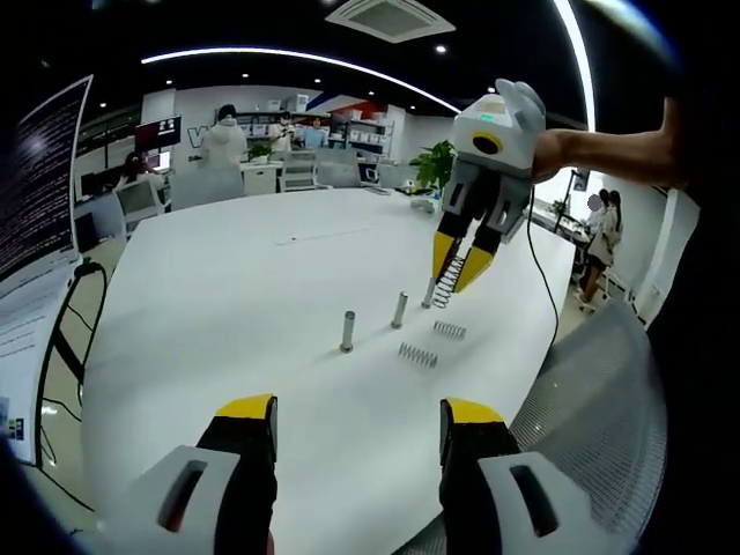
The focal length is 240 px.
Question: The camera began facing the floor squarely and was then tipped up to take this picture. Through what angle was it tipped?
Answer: 61 deg

